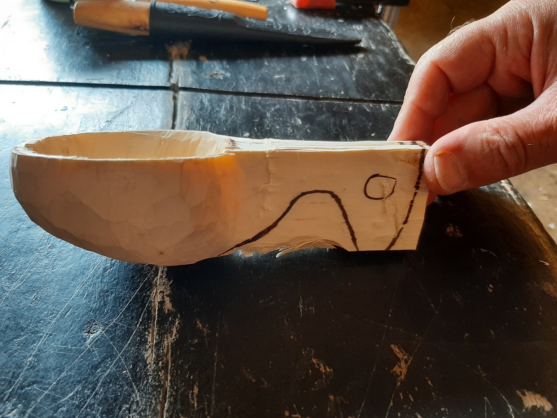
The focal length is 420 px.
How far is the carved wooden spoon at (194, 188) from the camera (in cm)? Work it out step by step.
Edge pixels: (13, 191), (428, 191)
True size across the line of sight ~ 19.2 cm
Size in pixels = 428 - 13 = 415 px
Depth = focal length * true size / size in pixels = 420 * 19.2 / 415 = 19.4 cm
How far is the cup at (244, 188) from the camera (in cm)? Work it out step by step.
Edge pixels: (13, 191), (428, 191)
True size across the line of sight ~ 19.2 cm
Size in pixels = 428 - 13 = 415 px
Depth = focal length * true size / size in pixels = 420 * 19.2 / 415 = 19.4 cm
